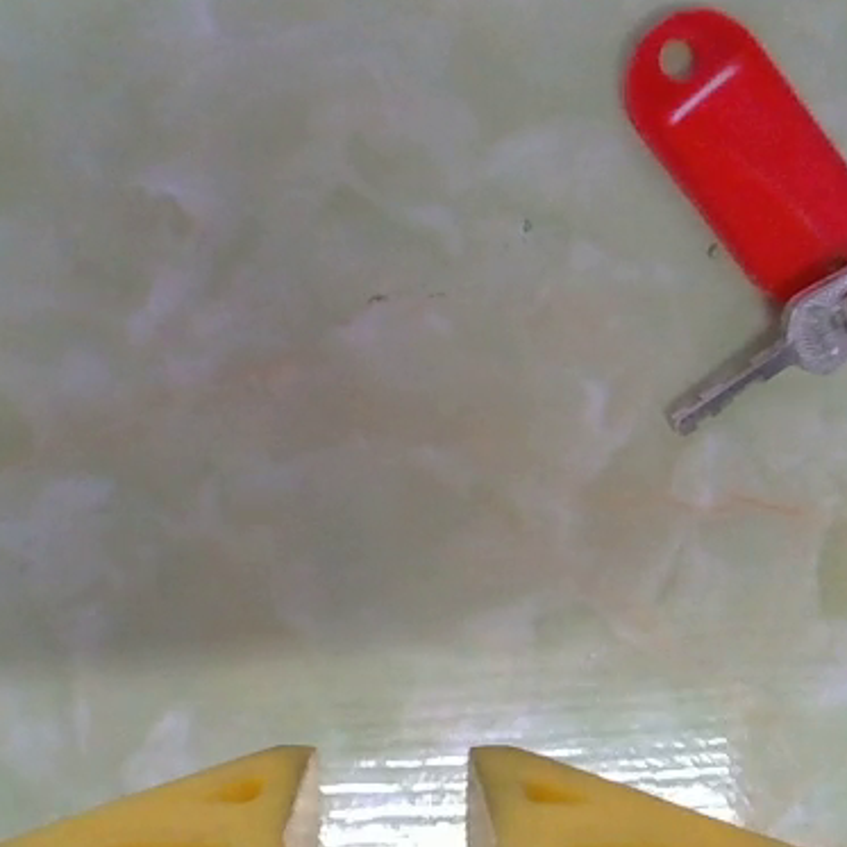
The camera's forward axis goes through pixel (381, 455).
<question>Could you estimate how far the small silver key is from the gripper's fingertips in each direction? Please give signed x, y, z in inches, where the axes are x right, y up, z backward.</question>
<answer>(2.6, 1.9, -1.6)</answer>
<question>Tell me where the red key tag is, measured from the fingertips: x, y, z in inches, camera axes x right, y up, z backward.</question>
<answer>(1.9, 3.2, -1.4)</answer>
